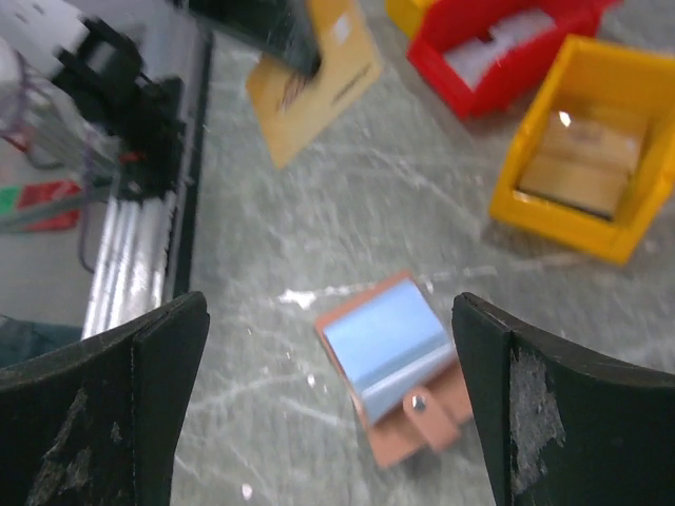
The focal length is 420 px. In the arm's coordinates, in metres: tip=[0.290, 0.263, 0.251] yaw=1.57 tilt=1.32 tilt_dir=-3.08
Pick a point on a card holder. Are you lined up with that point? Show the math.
Card holder: pixel (427, 419)
Spot straight below the gripper: (395, 379)
Offset right in the picture ~ 0.026 m
Offset up in the picture ~ -0.034 m
Picture right, in the arm's axes = (cos(yaw), sin(yaw)) = (cos(1.57), sin(1.57)) = (0.001, 1.000)
Picture up, in the arm's axes = (-sin(yaw), cos(yaw)) = (-1.000, 0.001)
Move = offset right * picture right + offset up * picture up = 0.026 * (0.001, 1.000) + (-0.034) * (-1.000, 0.001) = (0.034, 0.026) m
Goal = tip + move = (0.290, 0.263) + (0.034, 0.026) = (0.324, 0.289) m
Distance to move = sqrt(0.034**2 + 0.026**2) = 0.043 m
Lined up (within 0.02 m)? 0.043 >= 0.02, so no
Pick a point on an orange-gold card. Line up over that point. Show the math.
Orange-gold card: pixel (293, 105)
Spot straight below the gripper: (395, 379)
Offset right in the picture ~ -0.024 m
Offset up in the picture ~ 0.099 m
Picture right, in the arm's axes = (cos(yaw), sin(yaw)) = (cos(1.57), sin(1.57)) = (0.001, 1.000)
Picture up, in the arm's axes = (-sin(yaw), cos(yaw)) = (-1.000, 0.001)
Move = offset right * picture right + offset up * picture up = -0.024 * (0.001, 1.000) + 0.099 * (-1.000, 0.001) = (-0.099, -0.024) m
Goal = tip + move = (0.290, 0.263) + (-0.099, -0.024) = (0.191, 0.239) m
Distance to move = sqrt((-0.099)**2 + (-0.024)**2) = 0.102 m
Lined up before the move (within 0.02 m)? 0.102 >= 0.02, so no
